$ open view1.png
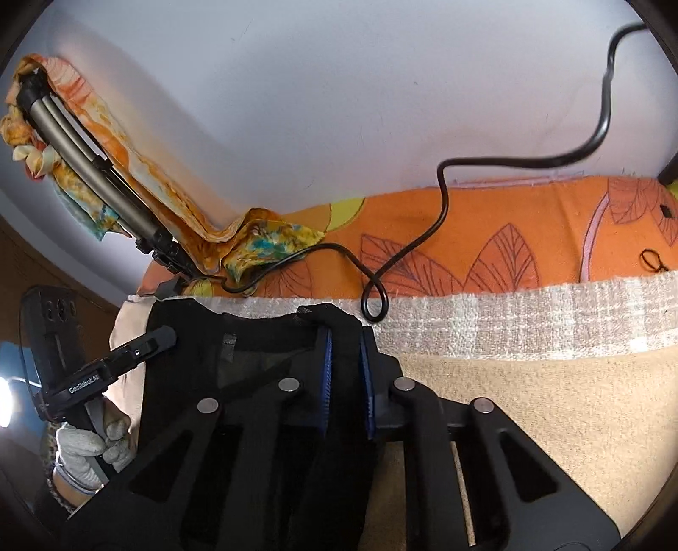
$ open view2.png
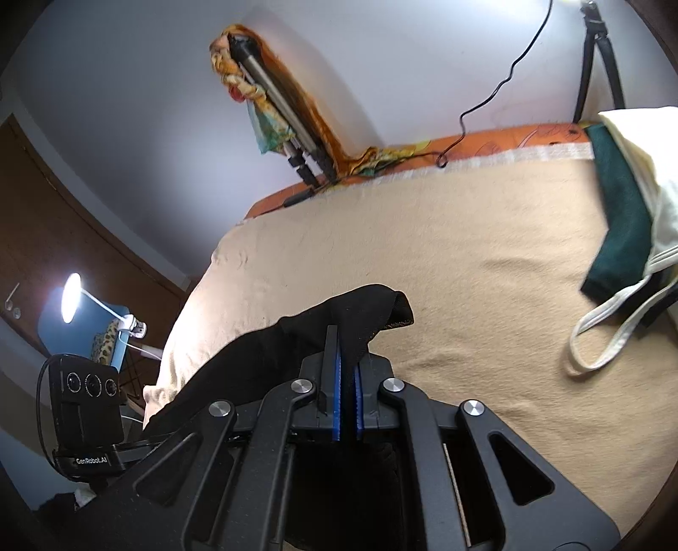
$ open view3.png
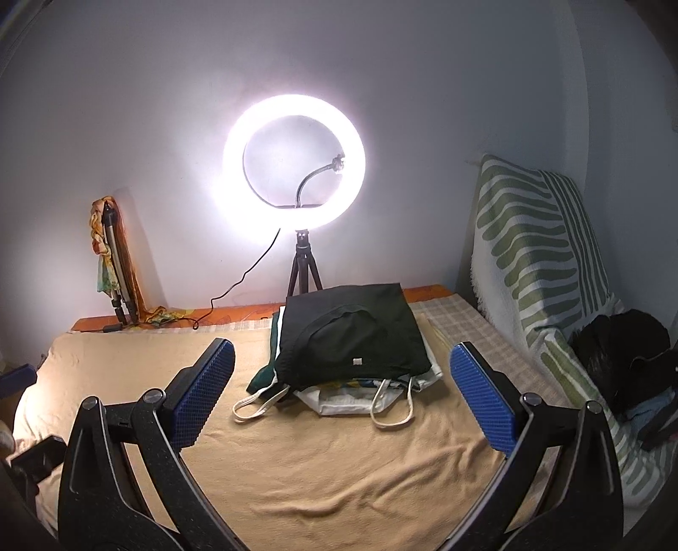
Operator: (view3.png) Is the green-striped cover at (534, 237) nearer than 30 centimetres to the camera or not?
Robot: no
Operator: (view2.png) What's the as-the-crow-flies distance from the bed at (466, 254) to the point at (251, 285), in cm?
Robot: ~30.1 centimetres
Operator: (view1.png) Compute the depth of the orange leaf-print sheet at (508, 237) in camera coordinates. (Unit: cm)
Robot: The orange leaf-print sheet at (508, 237) sits about 11.5 centimetres away.
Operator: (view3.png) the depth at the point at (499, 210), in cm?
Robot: Depth: 58.3 centimetres.
